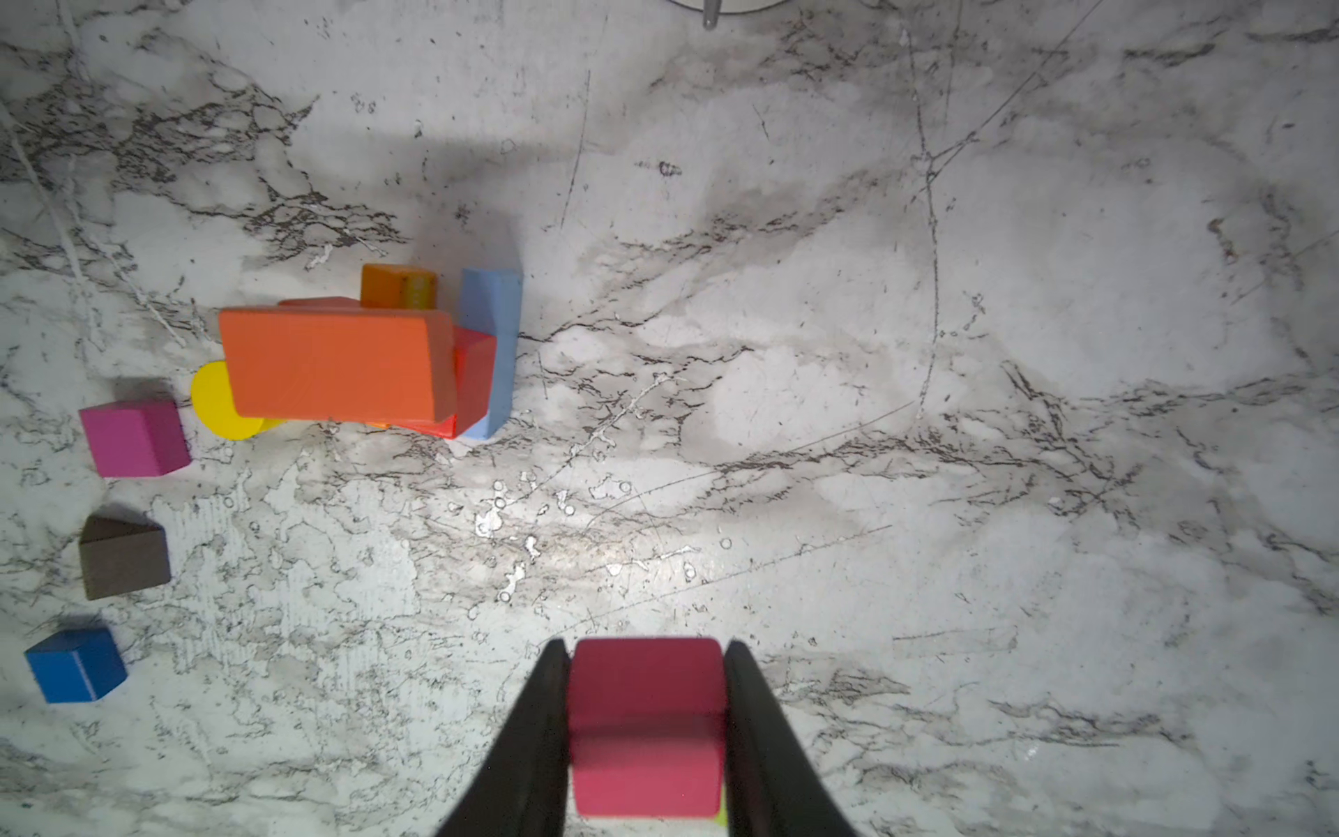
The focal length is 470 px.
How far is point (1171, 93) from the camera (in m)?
0.17
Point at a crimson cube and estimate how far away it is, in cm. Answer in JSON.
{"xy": [644, 687], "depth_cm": 8.3}
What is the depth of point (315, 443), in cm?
21.8
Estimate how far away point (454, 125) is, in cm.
18.4
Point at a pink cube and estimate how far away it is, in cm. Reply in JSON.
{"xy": [137, 440], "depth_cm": 20.5}
